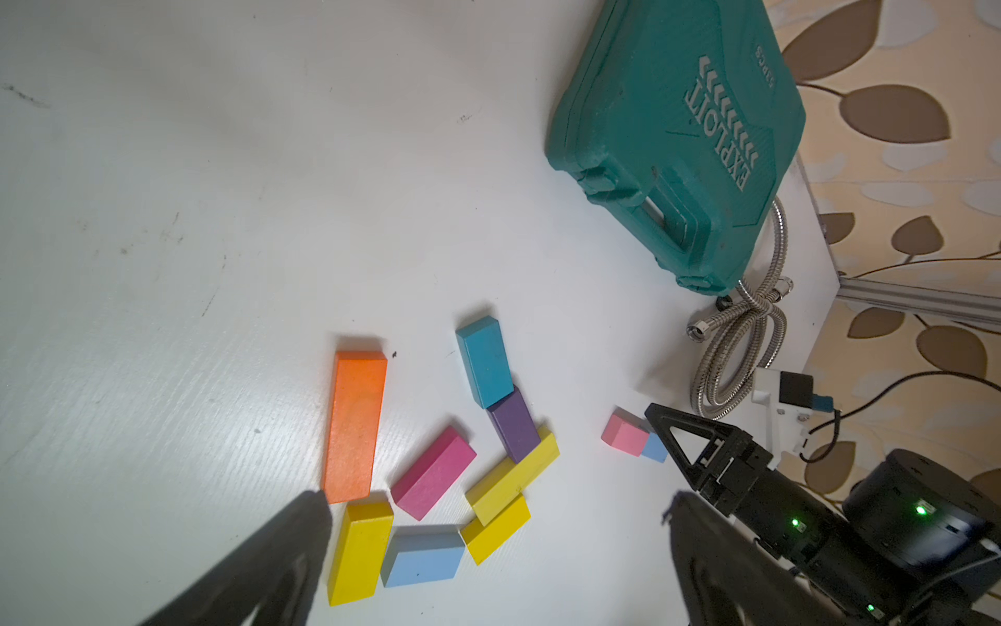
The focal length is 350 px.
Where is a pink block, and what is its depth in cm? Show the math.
Position in the image: (418, 490)
Endpoints: (418, 460), (449, 487)
Span in pixels = √((449 − 418)² + (487 − 460)²) = 41 px
Actual span ≈ 3.1 cm
Depth = focal length × actual span ÷ span in pixels = 350 × 3.1 ÷ 41 = 26.5 cm
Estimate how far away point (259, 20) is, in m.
0.160
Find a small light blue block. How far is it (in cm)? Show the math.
Position in the image: (422, 557)
Endpoints: (383, 561), (462, 555)
Span in pixels = √((462 − 383)² + (561 − 555)²) = 79 px
Actual span ≈ 6.2 cm
Depth = focal length × actual span ÷ span in pixels = 350 × 6.2 ÷ 79 = 27.5 cm
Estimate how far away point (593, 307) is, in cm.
32.1
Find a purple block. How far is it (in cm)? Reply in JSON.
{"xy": [509, 413], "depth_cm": 28.2}
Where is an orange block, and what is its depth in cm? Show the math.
Position in the image: (359, 368)
Endpoints: (346, 501), (362, 351)
Span in pixels = √((362 − 346)² + (501 − 351)²) = 151 px
Actual span ≈ 9.2 cm
Depth = focal length × actual span ÷ span in pixels = 350 × 9.2 ÷ 151 = 21.3 cm
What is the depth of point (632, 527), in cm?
45.3
